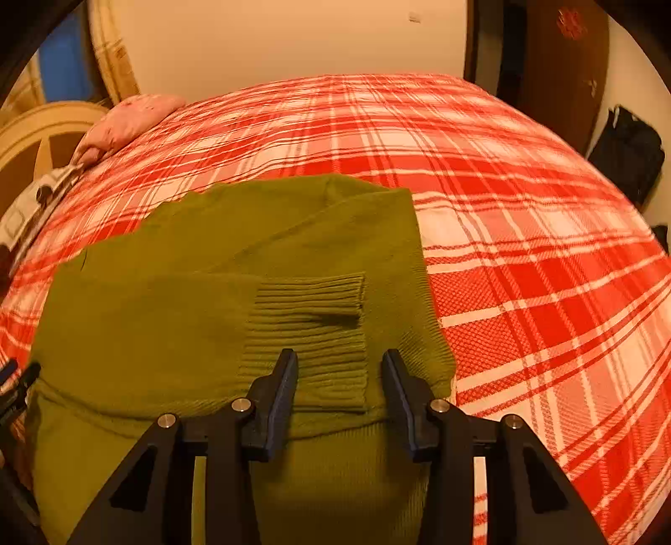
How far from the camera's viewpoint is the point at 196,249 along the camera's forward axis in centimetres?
19.2

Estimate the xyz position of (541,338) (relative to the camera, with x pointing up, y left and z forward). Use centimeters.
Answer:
(-3.4, -13.4, 12.9)

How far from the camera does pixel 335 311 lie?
0.445ft

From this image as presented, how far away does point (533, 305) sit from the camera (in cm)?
14.5

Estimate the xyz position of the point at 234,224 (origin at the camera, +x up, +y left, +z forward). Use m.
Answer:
(0.054, 0.088, 0.202)

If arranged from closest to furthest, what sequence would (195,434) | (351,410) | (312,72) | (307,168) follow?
(195,434)
(351,410)
(307,168)
(312,72)

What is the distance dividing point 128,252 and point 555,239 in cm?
44.2

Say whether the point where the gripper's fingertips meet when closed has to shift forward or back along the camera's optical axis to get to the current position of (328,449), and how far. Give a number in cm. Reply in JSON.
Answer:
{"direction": "back", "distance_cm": 2.7}

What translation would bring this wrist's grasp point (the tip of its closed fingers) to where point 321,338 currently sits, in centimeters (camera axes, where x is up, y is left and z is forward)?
(1.1, 1.0, 0.2)

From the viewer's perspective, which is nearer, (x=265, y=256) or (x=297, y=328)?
(x=297, y=328)

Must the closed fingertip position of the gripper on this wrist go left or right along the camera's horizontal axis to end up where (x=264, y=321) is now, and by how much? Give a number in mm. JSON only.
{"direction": "left", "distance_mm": 42}

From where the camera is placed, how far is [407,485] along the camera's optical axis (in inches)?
3.48

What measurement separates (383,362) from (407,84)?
34.50 inches

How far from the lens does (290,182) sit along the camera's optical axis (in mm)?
219

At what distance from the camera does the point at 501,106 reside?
49.5 cm

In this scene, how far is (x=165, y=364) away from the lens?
12.7 centimetres

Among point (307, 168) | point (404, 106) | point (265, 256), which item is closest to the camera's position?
point (265, 256)

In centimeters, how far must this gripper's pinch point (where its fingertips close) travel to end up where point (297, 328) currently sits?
2.8

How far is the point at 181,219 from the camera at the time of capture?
227 millimetres

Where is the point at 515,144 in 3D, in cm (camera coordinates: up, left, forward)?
(24.7, -30.5, 31.5)

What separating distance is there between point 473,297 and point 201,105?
116.4 centimetres

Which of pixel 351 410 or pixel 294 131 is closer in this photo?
pixel 351 410

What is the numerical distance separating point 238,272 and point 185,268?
0.181 feet

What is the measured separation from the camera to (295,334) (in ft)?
0.44

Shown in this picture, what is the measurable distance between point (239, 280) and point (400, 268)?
4.02 inches

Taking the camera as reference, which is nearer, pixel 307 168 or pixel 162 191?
pixel 307 168

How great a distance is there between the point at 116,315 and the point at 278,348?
152 millimetres
